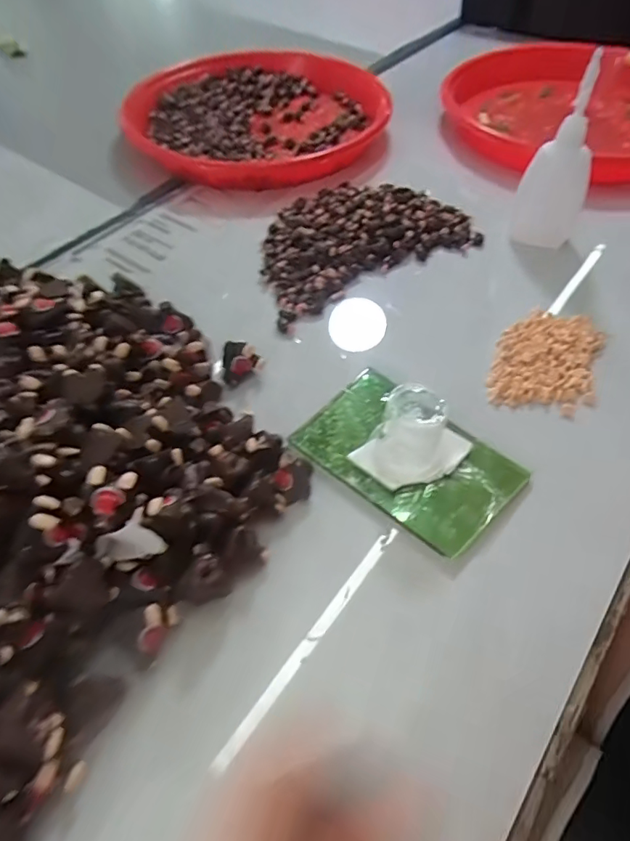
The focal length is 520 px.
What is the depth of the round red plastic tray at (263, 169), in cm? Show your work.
Endpoints: (119, 117), (391, 117)
Actual size ≈ 25.0 cm
Apparent size = 391 − 119 = 272 px
Distance = focal length × actual size ÷ apparent size = 520 × 25.0 ÷ 272 = 47.8 cm
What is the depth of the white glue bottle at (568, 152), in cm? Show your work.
Endpoints: (599, 47), (533, 246)
Actual size ≈ 14.0 cm
Apparent size = √((599 − 533)² + (246 − 47)²) = 210 px
Distance = focal length × actual size ÷ apparent size = 520 × 14.0 ÷ 210 = 34.7 cm
